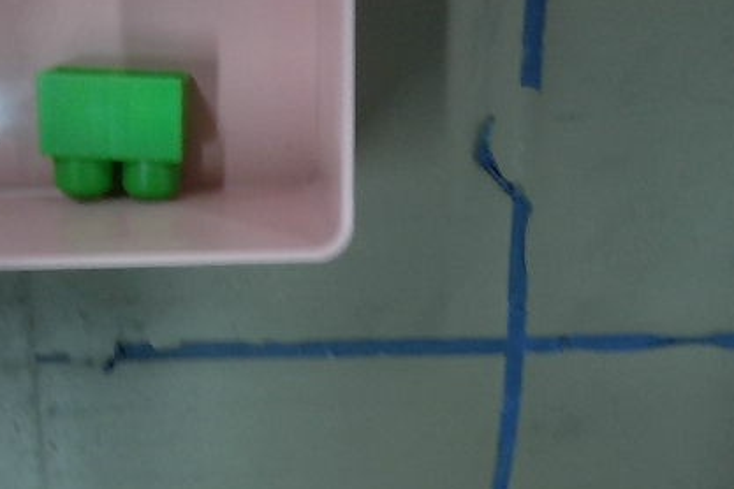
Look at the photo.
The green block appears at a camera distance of 14 inches.
